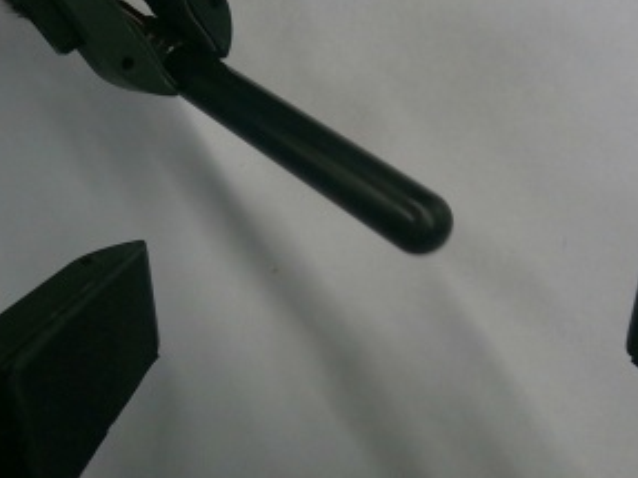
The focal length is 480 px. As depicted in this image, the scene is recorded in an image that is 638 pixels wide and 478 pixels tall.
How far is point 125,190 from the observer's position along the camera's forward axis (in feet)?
0.539

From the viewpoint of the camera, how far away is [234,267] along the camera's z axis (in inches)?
6.05

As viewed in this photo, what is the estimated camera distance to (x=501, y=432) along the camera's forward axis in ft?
0.439

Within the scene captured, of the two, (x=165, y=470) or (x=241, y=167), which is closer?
(x=165, y=470)

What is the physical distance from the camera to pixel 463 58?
0.570 ft

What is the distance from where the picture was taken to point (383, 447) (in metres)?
0.135

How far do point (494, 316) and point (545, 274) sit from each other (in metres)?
0.022

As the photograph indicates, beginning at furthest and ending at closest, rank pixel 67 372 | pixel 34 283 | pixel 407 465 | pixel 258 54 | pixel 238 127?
pixel 258 54 → pixel 34 283 → pixel 407 465 → pixel 238 127 → pixel 67 372

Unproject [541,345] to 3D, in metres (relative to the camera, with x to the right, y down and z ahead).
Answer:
(0.066, 0.032, 0.141)

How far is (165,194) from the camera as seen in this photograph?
163 millimetres

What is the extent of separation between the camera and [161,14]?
0.118 m

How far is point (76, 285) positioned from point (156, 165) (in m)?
0.099

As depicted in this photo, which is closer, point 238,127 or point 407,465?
point 238,127

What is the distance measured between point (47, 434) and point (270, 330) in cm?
8.7

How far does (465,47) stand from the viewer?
17.5 centimetres

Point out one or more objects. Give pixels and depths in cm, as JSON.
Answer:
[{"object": "handle", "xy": [412, 223], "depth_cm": 8.3}]

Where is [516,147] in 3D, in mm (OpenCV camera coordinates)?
(68, -31, 161)

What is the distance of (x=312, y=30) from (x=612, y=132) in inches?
4.48
